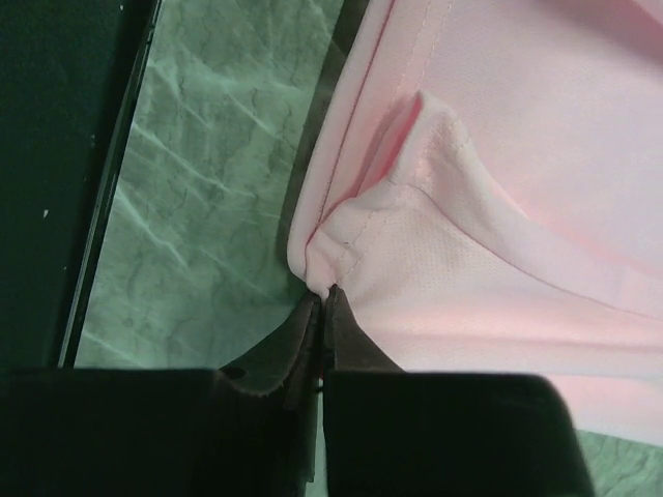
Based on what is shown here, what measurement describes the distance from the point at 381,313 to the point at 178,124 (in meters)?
0.096

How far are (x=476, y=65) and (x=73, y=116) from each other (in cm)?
12.2

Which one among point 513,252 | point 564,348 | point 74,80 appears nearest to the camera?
point 74,80

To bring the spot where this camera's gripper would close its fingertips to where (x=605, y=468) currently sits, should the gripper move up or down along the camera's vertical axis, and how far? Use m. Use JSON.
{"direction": "down", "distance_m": 0.110}

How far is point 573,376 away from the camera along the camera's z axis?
0.635 ft

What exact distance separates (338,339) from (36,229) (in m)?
0.100

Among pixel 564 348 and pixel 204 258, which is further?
pixel 564 348

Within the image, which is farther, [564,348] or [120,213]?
[564,348]

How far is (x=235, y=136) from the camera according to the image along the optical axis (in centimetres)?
12.6

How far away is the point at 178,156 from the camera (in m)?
0.125

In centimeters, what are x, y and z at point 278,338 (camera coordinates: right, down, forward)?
(-1.5, 2.2, 9.7)

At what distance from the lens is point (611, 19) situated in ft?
0.431

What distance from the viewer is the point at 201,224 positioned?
5.28 inches

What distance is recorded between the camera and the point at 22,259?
0.412 feet

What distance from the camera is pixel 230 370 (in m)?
0.076

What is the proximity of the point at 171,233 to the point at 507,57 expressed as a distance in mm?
124

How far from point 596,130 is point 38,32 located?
177 millimetres

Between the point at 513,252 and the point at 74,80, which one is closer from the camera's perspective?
the point at 74,80

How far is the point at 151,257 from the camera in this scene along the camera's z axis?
0.135 m

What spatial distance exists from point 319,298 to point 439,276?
0.049 metres

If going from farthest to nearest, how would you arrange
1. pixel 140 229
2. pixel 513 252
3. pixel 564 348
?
pixel 564 348
pixel 513 252
pixel 140 229

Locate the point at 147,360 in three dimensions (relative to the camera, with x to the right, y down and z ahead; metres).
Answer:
(-0.071, 0.042, 0.150)

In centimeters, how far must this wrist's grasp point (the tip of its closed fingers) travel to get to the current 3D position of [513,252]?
7.3

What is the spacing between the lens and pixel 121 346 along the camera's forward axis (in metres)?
0.146

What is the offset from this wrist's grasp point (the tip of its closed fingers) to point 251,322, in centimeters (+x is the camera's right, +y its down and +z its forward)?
(-2.8, 1.0, 0.3)

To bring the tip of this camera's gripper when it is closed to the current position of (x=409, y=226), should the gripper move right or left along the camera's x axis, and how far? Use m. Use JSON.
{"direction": "right", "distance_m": 0.030}

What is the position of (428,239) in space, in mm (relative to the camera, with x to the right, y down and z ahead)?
(32, -2, 149)
